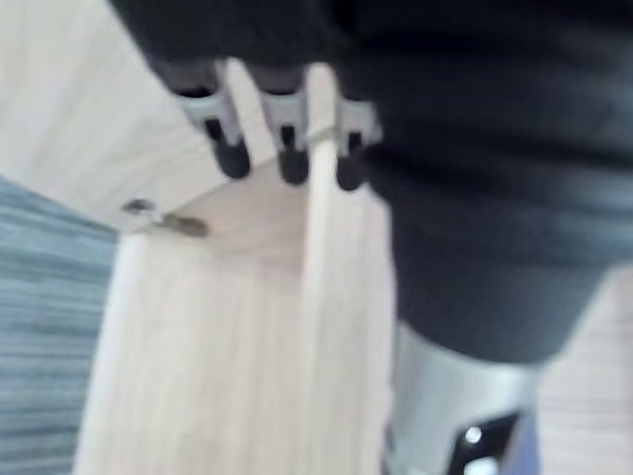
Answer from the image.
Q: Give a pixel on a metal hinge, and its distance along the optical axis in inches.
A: [164, 216], 20.0 inches
